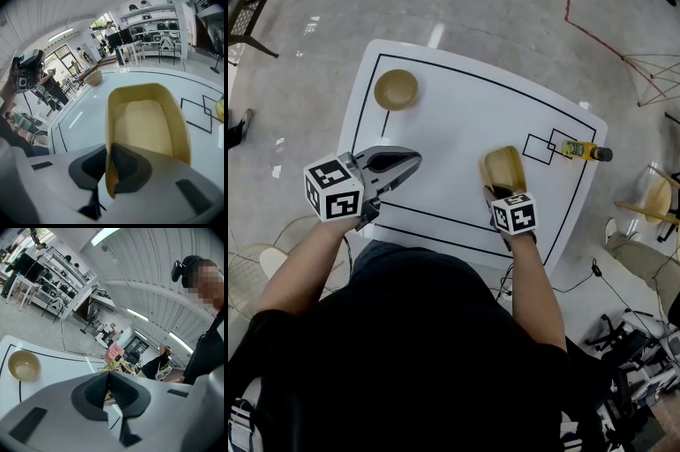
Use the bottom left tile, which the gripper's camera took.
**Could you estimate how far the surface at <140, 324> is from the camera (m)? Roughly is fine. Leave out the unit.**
4.0

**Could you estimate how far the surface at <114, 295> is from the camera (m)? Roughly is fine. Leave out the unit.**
3.4

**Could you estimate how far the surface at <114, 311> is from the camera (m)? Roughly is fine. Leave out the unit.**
4.3

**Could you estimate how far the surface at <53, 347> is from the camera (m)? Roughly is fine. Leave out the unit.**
1.1

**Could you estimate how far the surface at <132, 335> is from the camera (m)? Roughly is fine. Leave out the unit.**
4.4

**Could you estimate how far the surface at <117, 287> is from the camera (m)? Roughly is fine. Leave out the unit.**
2.6

